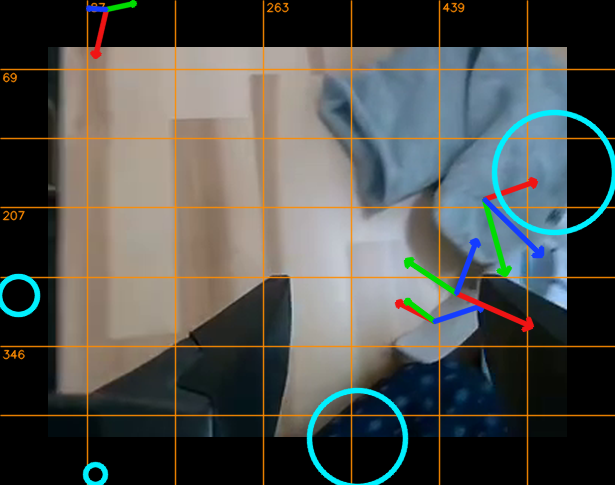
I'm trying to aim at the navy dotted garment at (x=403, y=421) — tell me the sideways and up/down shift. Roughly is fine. 2 cm right / 11 cm down
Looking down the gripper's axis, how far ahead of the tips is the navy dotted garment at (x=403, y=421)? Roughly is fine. 7 cm
